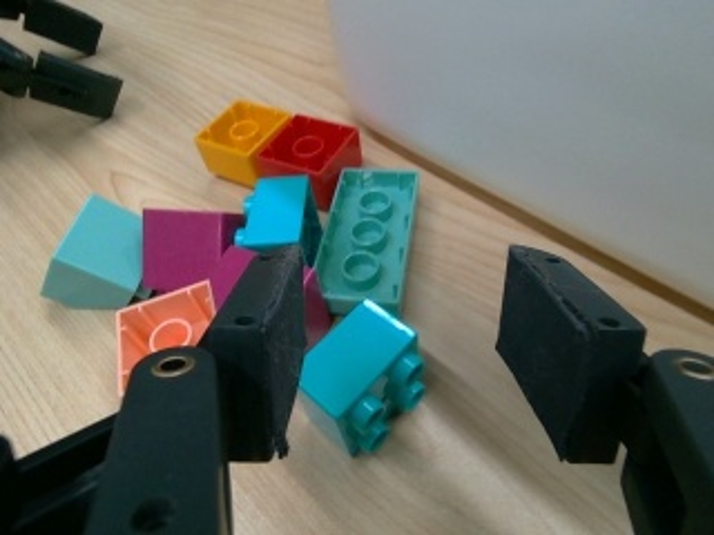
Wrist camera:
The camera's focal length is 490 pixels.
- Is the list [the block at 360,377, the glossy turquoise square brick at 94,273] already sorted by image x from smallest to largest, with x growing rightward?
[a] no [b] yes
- [a]
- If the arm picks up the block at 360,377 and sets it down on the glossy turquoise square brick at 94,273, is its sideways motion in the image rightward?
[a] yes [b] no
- [b]
